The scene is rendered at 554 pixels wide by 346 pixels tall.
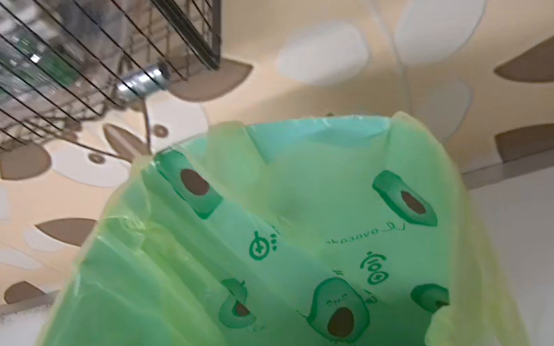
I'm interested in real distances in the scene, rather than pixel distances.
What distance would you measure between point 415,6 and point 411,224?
18.0 cm

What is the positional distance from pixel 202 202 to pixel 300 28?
17.2cm

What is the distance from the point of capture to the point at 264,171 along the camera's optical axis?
27.7 centimetres

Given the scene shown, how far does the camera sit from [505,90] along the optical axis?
0.424 m

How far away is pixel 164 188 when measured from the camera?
11.31 inches

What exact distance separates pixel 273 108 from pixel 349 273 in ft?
0.574

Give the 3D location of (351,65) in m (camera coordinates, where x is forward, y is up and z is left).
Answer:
(0.412, 0.086, -0.068)

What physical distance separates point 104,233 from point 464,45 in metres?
0.320

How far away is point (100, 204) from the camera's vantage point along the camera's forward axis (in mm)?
565

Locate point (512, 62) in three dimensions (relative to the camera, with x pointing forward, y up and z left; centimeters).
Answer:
(40.4, 8.8, -20.9)

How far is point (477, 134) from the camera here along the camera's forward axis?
1.509 ft

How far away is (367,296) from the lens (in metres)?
0.363

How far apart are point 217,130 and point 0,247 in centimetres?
53.4

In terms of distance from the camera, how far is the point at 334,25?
38.7 cm

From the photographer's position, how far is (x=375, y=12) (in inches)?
14.85

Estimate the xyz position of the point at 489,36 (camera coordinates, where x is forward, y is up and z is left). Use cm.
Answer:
(38.7, 10.4, -18.0)

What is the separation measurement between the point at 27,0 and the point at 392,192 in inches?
7.73

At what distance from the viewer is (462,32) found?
1.267 ft
